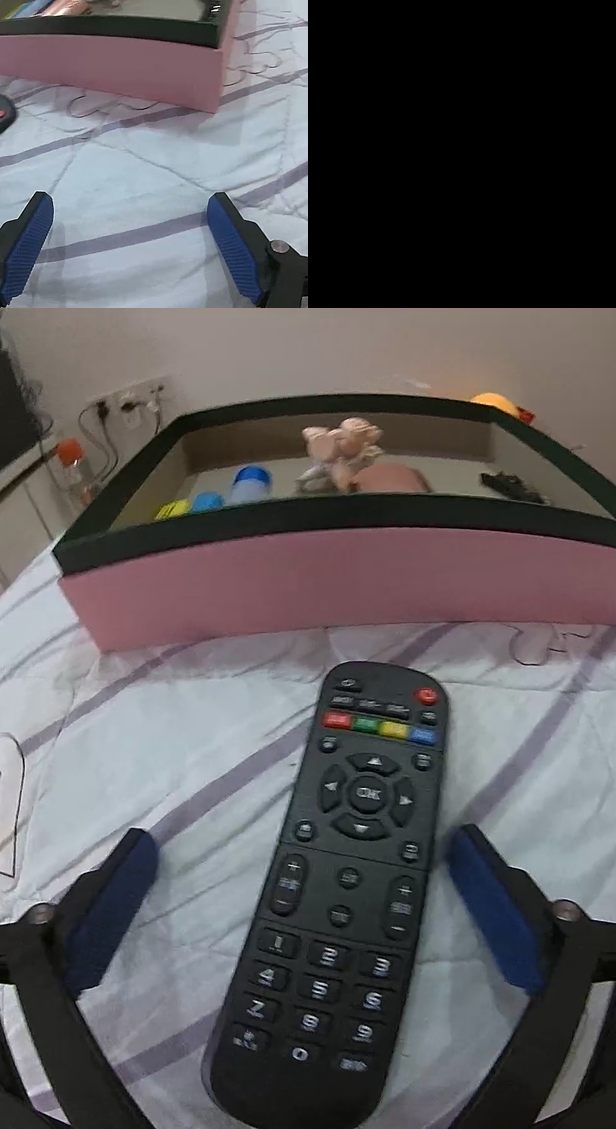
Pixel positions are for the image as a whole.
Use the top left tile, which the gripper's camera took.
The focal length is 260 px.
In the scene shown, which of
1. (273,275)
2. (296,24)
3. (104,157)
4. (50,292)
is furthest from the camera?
(296,24)

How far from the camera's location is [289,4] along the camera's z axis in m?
0.223

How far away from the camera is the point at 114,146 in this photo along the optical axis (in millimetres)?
147

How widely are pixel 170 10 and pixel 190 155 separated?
0.545ft

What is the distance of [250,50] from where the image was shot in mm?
184

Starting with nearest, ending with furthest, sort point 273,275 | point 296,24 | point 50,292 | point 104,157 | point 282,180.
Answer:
1. point 273,275
2. point 50,292
3. point 282,180
4. point 104,157
5. point 296,24

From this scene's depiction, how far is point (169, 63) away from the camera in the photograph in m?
0.136

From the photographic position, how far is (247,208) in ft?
0.386

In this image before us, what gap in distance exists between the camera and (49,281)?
105 mm

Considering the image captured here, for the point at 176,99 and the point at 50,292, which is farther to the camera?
the point at 176,99

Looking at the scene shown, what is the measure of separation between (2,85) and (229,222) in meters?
0.208

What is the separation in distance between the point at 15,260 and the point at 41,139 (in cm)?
9.9

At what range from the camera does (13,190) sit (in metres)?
0.136

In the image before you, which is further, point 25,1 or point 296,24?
point 25,1

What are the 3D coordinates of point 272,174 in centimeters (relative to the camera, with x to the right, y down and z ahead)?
(6.3, 1.2, 12.6)

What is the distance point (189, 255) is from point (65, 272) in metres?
0.057

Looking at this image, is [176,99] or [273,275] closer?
[273,275]

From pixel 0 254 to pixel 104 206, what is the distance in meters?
0.063

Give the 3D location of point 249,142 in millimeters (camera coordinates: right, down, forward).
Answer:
(54, -6, 138)

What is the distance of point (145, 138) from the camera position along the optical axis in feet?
0.485

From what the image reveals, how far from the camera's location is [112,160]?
0.142 m

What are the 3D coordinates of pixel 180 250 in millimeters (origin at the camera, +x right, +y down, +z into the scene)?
(13, 43, 110)

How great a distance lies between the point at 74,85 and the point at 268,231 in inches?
6.30
